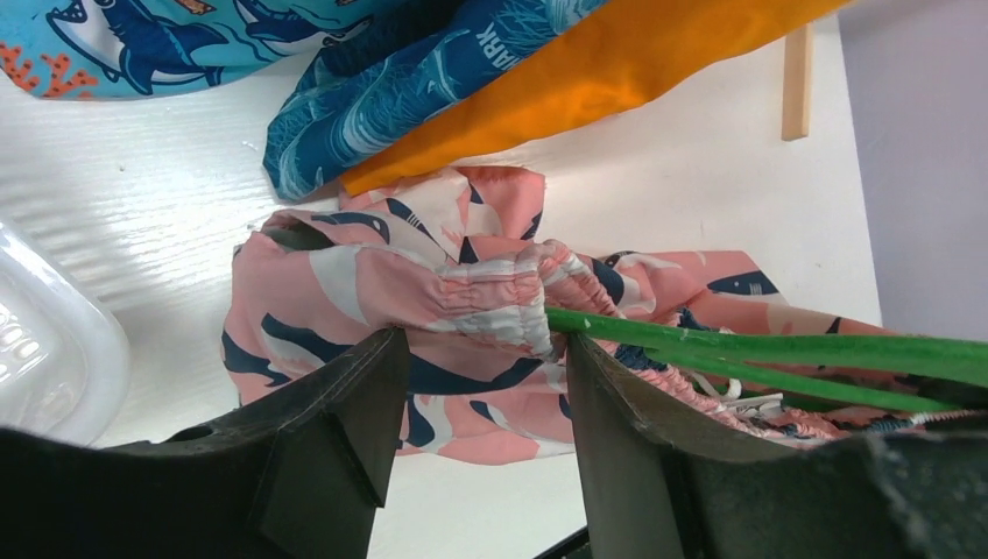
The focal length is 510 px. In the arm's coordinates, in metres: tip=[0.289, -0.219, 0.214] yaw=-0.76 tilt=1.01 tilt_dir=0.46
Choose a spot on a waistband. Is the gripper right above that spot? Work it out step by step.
Waistband: at (512, 305)
Spot straight below the gripper: (484, 341)
Offset right in the image ~ -0.002 m
Offset up in the image ~ 0.011 m
Image right, in the arm's axes = (cos(yaw), sin(yaw)) = (cos(-0.76), sin(-0.76)) = (0.725, -0.689)
Image up, in the arm's axes = (-sin(yaw), cos(yaw)) = (0.689, 0.725)
Move = offset right * image right + offset up * image up = -0.002 * (0.725, -0.689) + 0.011 * (0.689, 0.725) = (0.006, 0.009) m
Goal = tip + move = (0.289, -0.219) + (0.006, 0.009) = (0.295, -0.210) m
Distance to move = sqrt(0.006**2 + 0.009**2) = 0.011 m
Lined up (within 0.02 m)? 0.011 < 0.02, so yes
